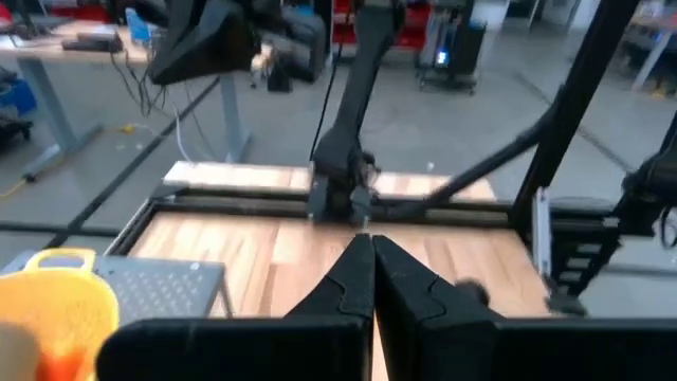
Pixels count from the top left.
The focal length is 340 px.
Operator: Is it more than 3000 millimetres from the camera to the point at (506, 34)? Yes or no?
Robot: yes
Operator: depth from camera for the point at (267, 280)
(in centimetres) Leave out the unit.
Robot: 55.4
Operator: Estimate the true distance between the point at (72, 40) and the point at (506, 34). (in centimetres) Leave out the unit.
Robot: 586.7
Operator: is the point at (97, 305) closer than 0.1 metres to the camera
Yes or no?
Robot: no
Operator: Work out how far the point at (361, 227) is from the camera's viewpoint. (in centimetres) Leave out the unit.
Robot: 67.1
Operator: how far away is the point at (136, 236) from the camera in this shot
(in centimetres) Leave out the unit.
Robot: 61.4
